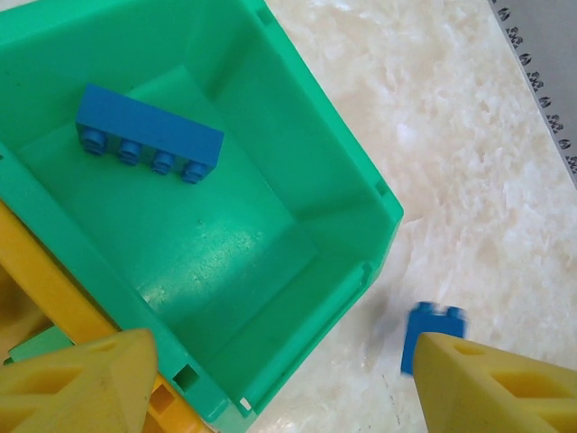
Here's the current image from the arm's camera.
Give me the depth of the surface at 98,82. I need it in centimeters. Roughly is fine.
approximately 16 cm
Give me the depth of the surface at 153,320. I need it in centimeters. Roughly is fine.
approximately 11 cm
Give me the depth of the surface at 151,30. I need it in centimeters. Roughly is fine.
approximately 15 cm
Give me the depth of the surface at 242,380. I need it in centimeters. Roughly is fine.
approximately 16 cm
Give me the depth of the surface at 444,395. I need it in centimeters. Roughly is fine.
approximately 8 cm
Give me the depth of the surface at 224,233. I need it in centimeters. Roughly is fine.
approximately 21 cm
